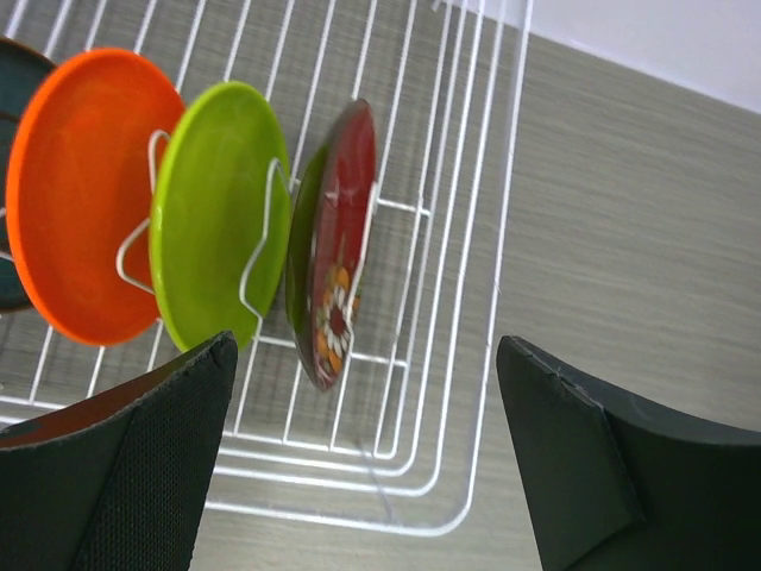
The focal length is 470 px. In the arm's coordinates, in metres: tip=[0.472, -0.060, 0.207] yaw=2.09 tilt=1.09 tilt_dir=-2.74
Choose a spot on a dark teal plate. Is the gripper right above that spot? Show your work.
Dark teal plate: at (25, 68)
Going straight down, the gripper lands at: (331, 360)
Error right in the picture ≈ -0.162 m
Error up in the picture ≈ 0.146 m
Picture right, in the arm's axes = (cos(yaw), sin(yaw)) = (cos(2.09), sin(2.09)) = (-0.496, 0.868)
Picture up, in the arm's axes = (-sin(yaw), cos(yaw)) = (-0.868, -0.496)
Move = error right × picture right + error up × picture up = -0.162 × (-0.496, 0.868) + 0.146 × (-0.868, -0.496) = (-0.046, -0.213) m
Goal = tip + move = (0.472, -0.060) + (-0.046, -0.213) = (0.426, -0.273) m
Distance to move = √((-0.046)² + (-0.213)²) = 0.218 m
Lined up (within 0.02 m)? 0.218 ≥ 0.02, so no
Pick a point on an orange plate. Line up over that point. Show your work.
Orange plate: at (77, 190)
Going straight down, the gripper lands at: (331, 360)
Error right in the picture ≈ -0.122 m
Error up in the picture ≈ 0.074 m
Picture right, in the arm's axes = (cos(yaw), sin(yaw)) = (cos(2.09), sin(2.09)) = (-0.496, 0.868)
Picture up, in the arm's axes = (-sin(yaw), cos(yaw)) = (-0.868, -0.496)
Move = error right × picture right + error up × picture up = -0.122 × (-0.496, 0.868) + 0.074 × (-0.868, -0.496) = (-0.004, -0.143) m
Goal = tip + move = (0.472, -0.060) + (-0.004, -0.143) = (0.468, -0.203) m
Distance to move = √((-0.004)² + (-0.143)²) = 0.143 m
Lined up before the move (within 0.02 m)? 0.143 ≥ 0.02, so no
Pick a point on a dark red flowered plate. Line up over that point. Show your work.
Dark red flowered plate: at (350, 165)
Going straight down, the gripper lands at: (331, 360)
Error right in the picture ≈ 0.005 m
Error up in the picture ≈ 0.097 m
Picture right, in the arm's axes = (cos(yaw), sin(yaw)) = (cos(2.09), sin(2.09)) = (-0.496, 0.868)
Picture up, in the arm's axes = (-sin(yaw), cos(yaw)) = (-0.868, -0.496)
Move = error right × picture right + error up × picture up = 0.005 × (-0.496, 0.868) + 0.097 × (-0.868, -0.496) = (-0.087, -0.044) m
Goal = tip + move = (0.472, -0.060) + (-0.087, -0.044) = (0.385, -0.104) m
Distance to move = √((-0.087)² + (-0.044)²) = 0.097 m
Lined up before the move (within 0.02 m)? 0.097 ≥ 0.02, so no
